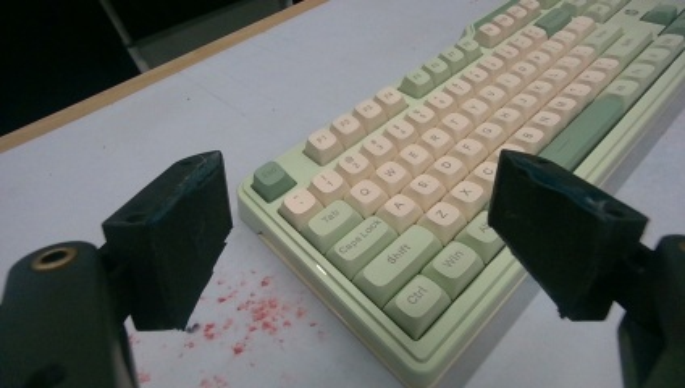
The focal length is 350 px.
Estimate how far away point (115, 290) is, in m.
0.063
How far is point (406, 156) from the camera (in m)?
0.196
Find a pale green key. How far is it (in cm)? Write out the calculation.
Pixel: (412, 249)
Opposite edges: (365, 293), (429, 233)
Apparent span = √((429 − 365)² + (293 − 233)²) = 88 px
True span ≈ 3.9 cm
Depth = focal length × true span / apparent span = 350 × 3.9 / 88 = 15.5 cm
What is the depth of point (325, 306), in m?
0.175
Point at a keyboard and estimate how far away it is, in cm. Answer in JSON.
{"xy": [553, 84], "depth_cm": 22.6}
